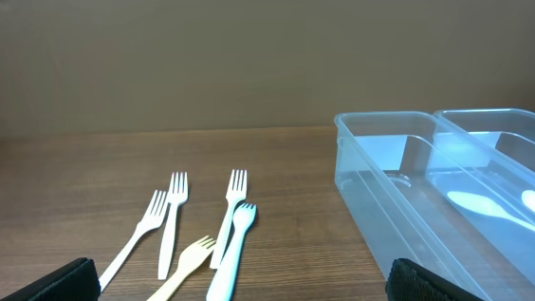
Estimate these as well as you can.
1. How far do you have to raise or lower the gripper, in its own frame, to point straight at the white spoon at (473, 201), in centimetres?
12.6 down
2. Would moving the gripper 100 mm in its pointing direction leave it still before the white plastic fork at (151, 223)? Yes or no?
Yes.
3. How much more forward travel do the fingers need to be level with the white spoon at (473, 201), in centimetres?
23.4
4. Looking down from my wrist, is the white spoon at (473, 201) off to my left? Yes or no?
No.
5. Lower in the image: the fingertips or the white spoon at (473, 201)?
The fingertips.
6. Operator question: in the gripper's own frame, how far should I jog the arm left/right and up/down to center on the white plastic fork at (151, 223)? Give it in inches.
4.5 to the left and 6.2 down
